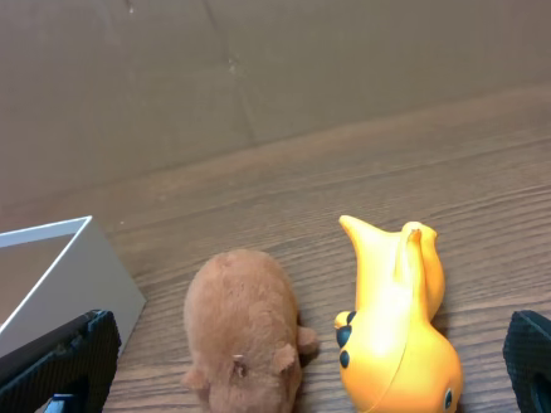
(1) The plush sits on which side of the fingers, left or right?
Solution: left
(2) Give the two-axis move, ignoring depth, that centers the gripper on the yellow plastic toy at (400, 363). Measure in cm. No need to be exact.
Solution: right 5 and down 10
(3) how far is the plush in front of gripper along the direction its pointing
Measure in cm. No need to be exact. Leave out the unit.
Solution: 10
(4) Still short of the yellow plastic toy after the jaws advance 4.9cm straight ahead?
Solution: yes
